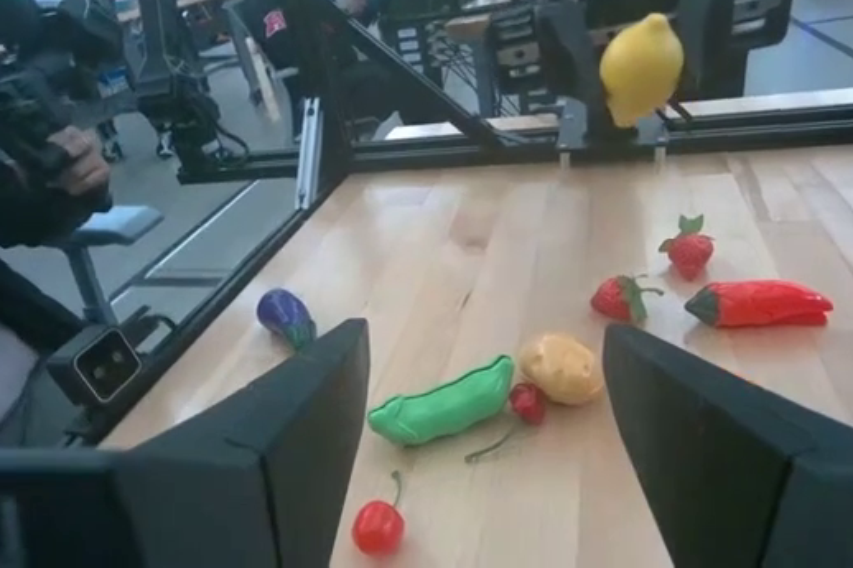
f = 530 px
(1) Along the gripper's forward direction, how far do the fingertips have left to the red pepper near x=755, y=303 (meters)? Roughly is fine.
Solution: About 0.23 meters, forward only.
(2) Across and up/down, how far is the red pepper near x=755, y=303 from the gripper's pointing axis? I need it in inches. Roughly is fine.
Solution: Move the gripper 8 inches to the right and 4 inches down.
